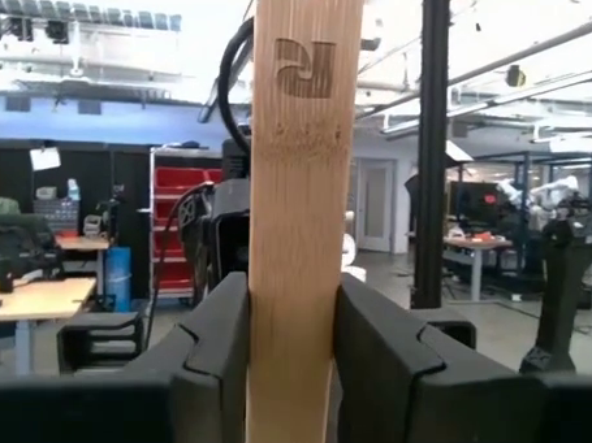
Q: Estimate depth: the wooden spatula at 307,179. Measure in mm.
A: Roughly 90 mm.
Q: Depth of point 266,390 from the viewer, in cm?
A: It's 9.9 cm away.
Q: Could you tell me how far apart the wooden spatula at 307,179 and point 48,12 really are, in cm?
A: Roughly 496.8 cm.
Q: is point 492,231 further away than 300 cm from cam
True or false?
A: true
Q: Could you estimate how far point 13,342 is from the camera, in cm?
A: It's 215.4 cm away.
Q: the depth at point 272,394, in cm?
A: It's 9.9 cm away.
